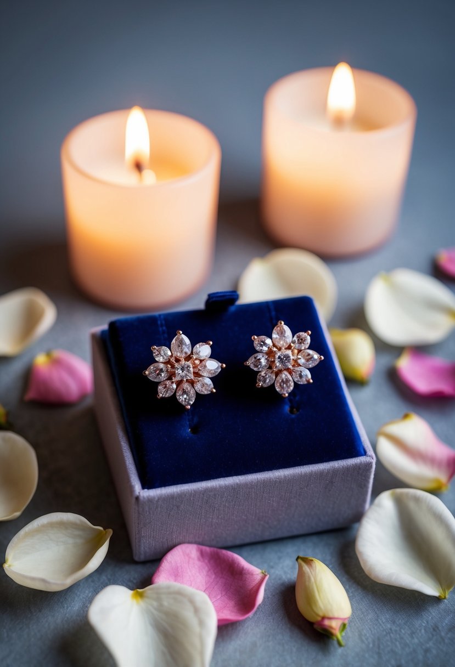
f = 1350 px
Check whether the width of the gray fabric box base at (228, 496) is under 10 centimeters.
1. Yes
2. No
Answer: 1
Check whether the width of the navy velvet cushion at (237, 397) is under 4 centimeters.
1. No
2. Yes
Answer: 1
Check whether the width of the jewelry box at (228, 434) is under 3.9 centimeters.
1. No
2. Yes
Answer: 1
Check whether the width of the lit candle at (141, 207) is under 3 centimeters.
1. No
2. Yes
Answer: 1
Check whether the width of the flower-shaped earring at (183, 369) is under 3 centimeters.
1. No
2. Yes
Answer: 2
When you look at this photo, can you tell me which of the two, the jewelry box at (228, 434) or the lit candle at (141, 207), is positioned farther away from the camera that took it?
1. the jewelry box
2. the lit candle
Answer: 2
